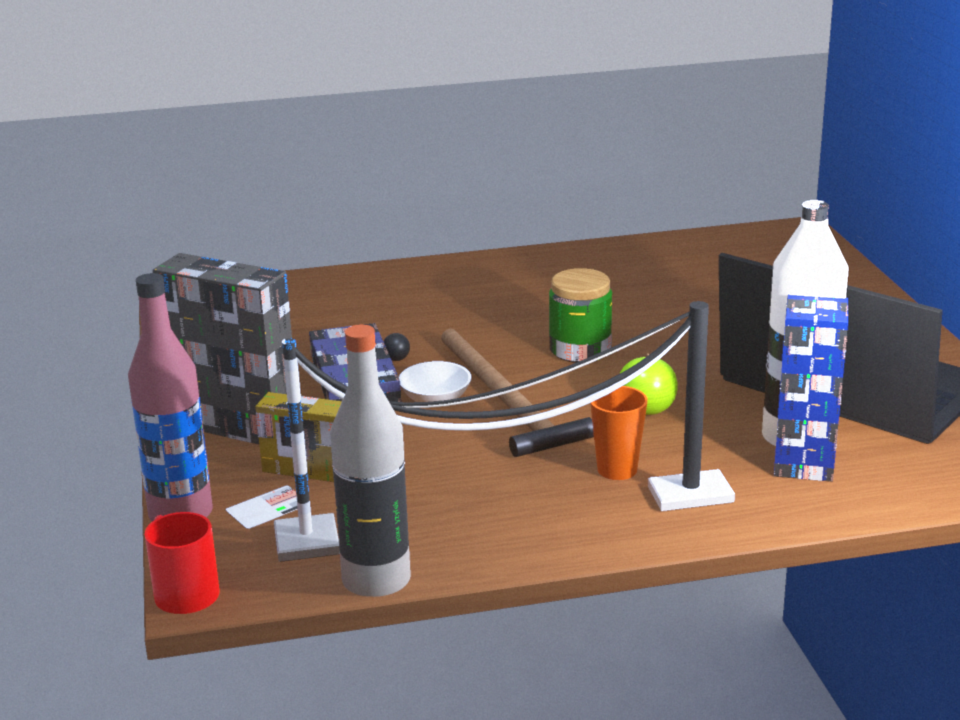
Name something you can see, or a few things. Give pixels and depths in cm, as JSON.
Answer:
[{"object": "mug", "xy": [182, 562], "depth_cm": 158.7}, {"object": "card", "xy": [265, 507], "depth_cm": 180.0}]

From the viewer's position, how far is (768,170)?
17.411 ft

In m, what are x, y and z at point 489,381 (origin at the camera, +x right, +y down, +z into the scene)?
(0.013, 0.029, 2.036)

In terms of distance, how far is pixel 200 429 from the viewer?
1744mm

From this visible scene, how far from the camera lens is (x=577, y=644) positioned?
2.944m

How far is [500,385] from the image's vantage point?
6.611ft

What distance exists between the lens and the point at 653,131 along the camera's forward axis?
225.19 inches

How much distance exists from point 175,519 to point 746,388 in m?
0.809

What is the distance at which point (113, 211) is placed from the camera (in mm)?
5105

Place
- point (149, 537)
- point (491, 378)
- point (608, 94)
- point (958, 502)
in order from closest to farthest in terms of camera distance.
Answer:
point (149, 537) < point (958, 502) < point (491, 378) < point (608, 94)

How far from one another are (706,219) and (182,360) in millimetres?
3414

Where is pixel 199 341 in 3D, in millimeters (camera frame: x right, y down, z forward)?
(-353, -23, 1904)

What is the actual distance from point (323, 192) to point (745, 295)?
11.184 feet

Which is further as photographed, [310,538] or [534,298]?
[534,298]

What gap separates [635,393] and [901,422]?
13.80 inches

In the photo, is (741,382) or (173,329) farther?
(741,382)

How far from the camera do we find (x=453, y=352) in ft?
7.020

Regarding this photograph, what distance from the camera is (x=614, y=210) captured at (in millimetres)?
5000
